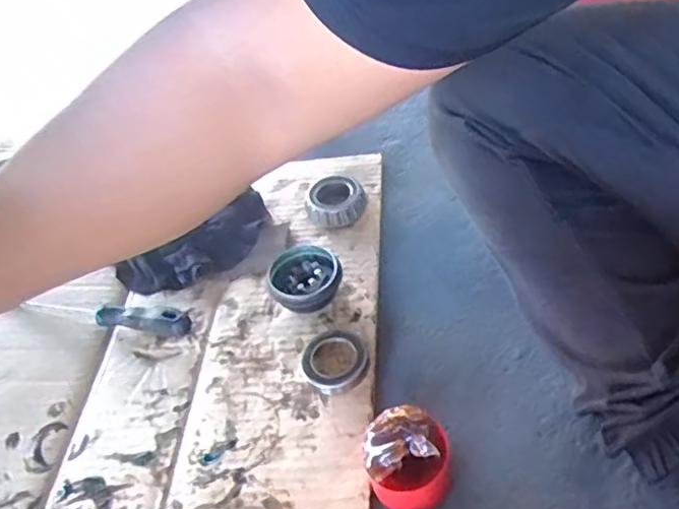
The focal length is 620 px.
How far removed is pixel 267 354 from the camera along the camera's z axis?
60.1 centimetres

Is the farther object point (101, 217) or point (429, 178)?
point (429, 178)

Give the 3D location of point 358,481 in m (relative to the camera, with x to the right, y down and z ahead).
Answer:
(0.016, 0.182, 0.501)

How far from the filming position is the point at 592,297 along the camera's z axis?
43.0 centimetres

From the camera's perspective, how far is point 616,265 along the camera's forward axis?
430 mm

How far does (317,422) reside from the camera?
54.0cm

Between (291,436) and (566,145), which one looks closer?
(566,145)

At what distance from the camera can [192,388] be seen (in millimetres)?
591

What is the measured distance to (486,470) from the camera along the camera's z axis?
489 mm

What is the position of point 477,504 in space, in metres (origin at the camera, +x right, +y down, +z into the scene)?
(0.107, 0.194, 0.474)

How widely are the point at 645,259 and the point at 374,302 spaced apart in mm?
267

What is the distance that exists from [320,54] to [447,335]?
1.144 feet

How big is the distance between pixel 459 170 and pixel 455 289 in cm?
15.3

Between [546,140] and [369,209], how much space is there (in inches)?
11.66

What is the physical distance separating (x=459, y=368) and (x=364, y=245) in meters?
0.187

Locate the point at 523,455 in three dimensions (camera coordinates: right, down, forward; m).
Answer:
(0.151, 0.164, 0.493)

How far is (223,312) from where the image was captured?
0.640 m

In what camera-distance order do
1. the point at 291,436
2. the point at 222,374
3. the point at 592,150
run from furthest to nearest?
the point at 222,374 > the point at 291,436 > the point at 592,150

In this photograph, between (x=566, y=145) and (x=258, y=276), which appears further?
(x=258, y=276)

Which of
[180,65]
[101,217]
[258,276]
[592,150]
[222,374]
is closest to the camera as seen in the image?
[180,65]

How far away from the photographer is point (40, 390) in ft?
2.020

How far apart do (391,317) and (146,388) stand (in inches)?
9.33

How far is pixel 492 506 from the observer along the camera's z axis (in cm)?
47.2
